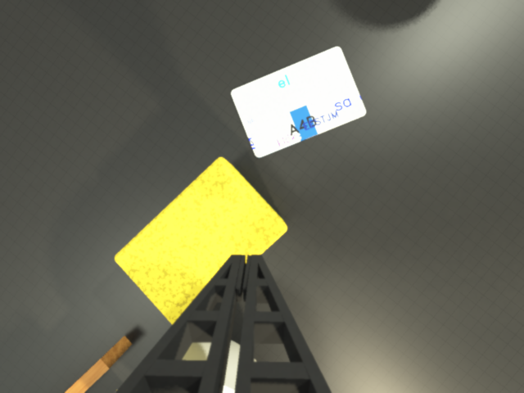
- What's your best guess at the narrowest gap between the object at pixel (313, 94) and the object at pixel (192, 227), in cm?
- ~1.7 centimeters
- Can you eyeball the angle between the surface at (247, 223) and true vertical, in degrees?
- ~90 degrees
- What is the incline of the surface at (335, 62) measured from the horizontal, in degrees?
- ~0 degrees
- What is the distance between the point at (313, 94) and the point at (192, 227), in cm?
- ~12.4 centimeters
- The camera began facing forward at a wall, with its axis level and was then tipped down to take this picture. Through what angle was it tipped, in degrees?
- ~88 degrees
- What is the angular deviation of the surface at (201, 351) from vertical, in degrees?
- ~12 degrees
